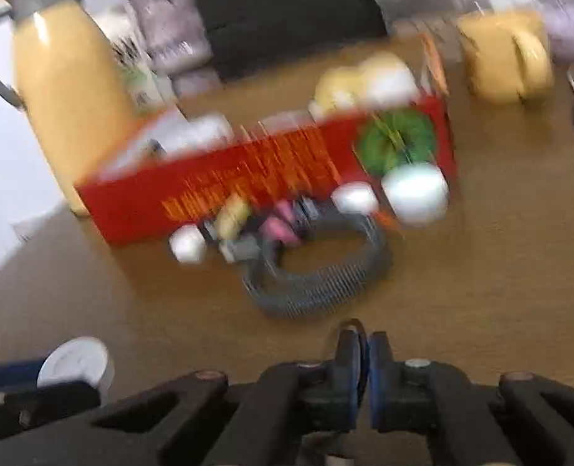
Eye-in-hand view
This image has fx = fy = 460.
### Am I right that the surface at x=496, y=184 is closer to the camera than the surface at x=192, y=197, or not?
Yes

### How long would a straight line from the surface at x=192, y=197 to the surface at x=229, y=221 be? Answer in m. A rough figure will do.
0.05m

### Depth reading at the surface at x=187, y=146? Answer in m. A rough figure will do.
0.48m

### depth from camera for the surface at x=229, y=221
Answer in m. A rough figure will do.
0.34m

